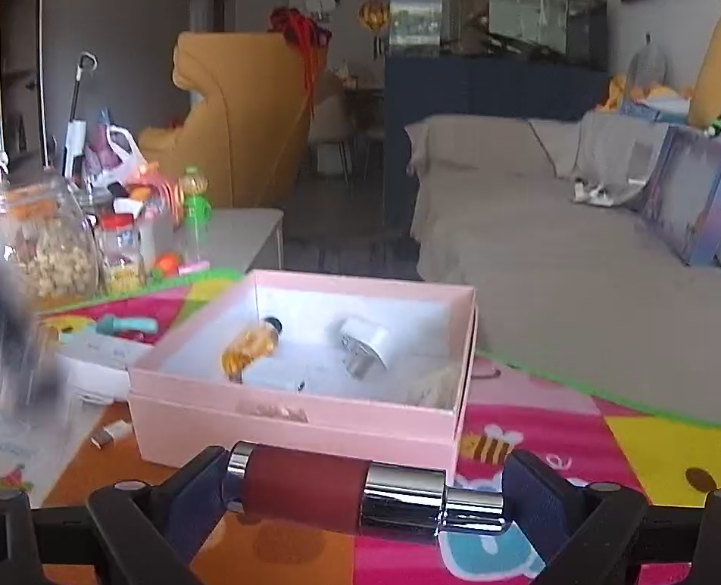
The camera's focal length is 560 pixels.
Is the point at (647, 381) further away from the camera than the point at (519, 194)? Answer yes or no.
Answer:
No.
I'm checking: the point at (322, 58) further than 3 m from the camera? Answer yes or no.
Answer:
No.
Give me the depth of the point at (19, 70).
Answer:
Approximately 2.52 m.
